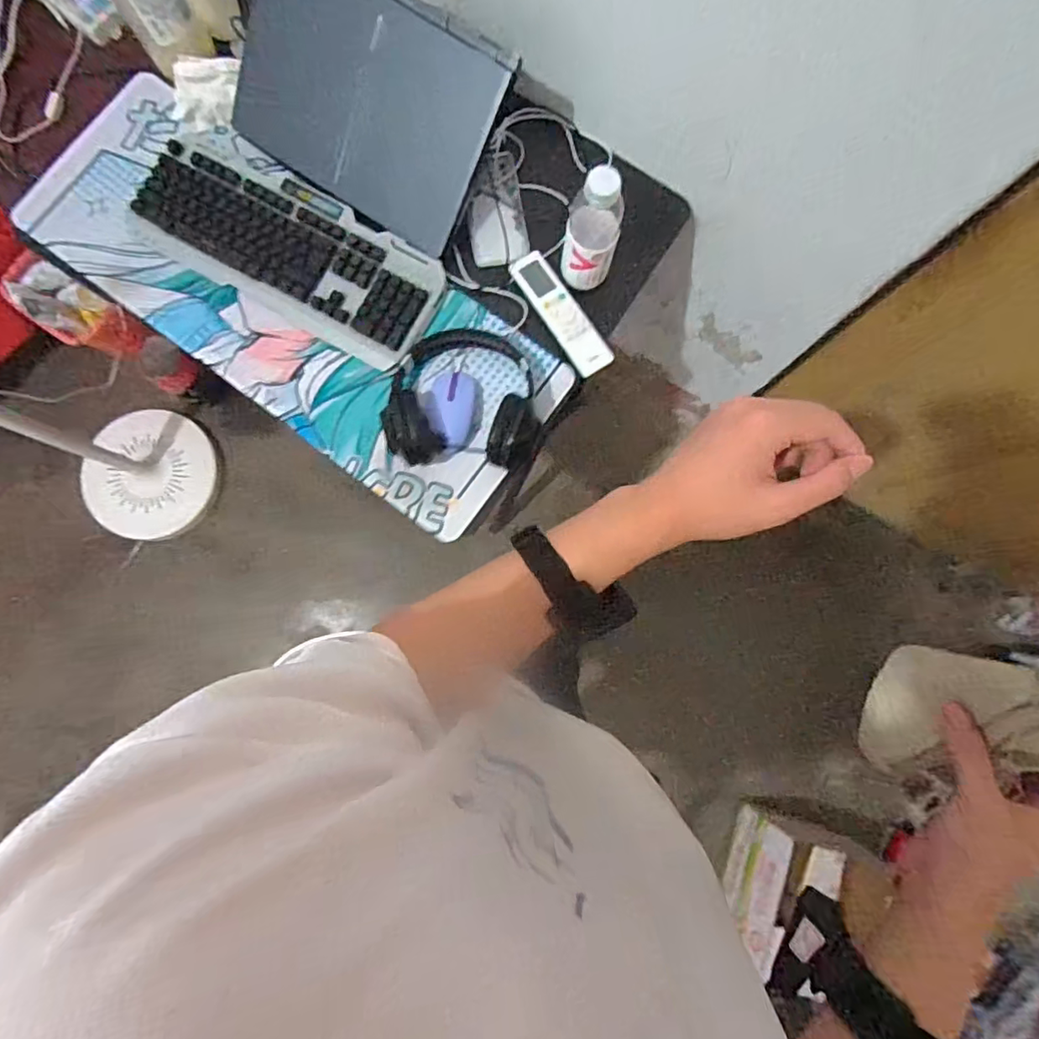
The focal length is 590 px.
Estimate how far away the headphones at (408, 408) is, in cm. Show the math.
Edges: (381, 423), (540, 423)
Actual span parallel to the image plane ≈ 21.2 cm
Apparent span = 540 − 381 = 159 px
Distance = focal length × actual span ÷ apparent span = 590 × 21.2 ÷ 159 = 78.7 cm
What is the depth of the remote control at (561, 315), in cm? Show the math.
Edges: (521, 258), (600, 370)
Actual span parallel to the image plane ≈ 19.3 cm
Apparent span = √((600 − 521)² + (370 − 258)²) = 137 px
Distance = focal length × actual span ÷ apparent span = 590 × 19.3 ÷ 137 = 83.1 cm
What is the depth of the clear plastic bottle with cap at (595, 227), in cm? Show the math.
Edges: (604, 163), (582, 292)
Actual span parallel to the image plane ≈ 16.5 cm
Apparent span = √((604 − 582)² + (292 − 163)²) = 131 px
Distance = focal length × actual span ÷ apparent span = 590 × 16.5 ÷ 131 = 74.3 cm
